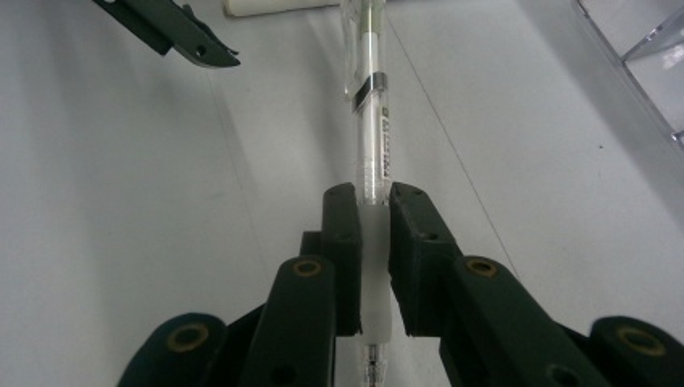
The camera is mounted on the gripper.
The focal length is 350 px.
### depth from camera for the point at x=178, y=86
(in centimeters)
15.9 centimeters.

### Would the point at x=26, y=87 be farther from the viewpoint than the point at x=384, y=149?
Yes.

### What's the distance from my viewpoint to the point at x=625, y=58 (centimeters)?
16.0 centimeters.

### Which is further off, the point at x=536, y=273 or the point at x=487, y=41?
The point at x=487, y=41.

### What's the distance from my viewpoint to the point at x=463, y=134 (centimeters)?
15.3 centimeters.

